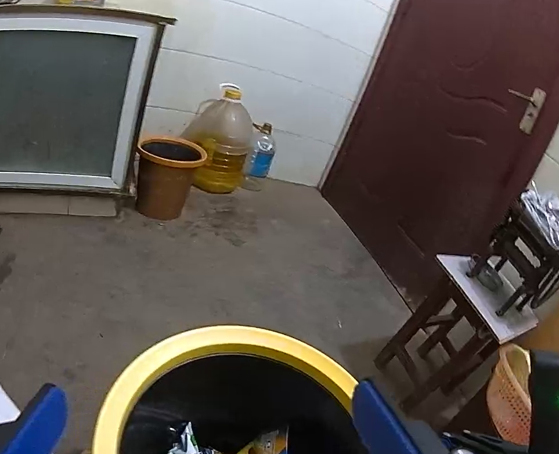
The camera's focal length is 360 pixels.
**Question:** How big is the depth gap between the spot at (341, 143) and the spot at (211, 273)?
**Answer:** 0.90 m

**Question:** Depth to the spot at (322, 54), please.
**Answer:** 1.74 m

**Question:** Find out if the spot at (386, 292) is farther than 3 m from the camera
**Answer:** no

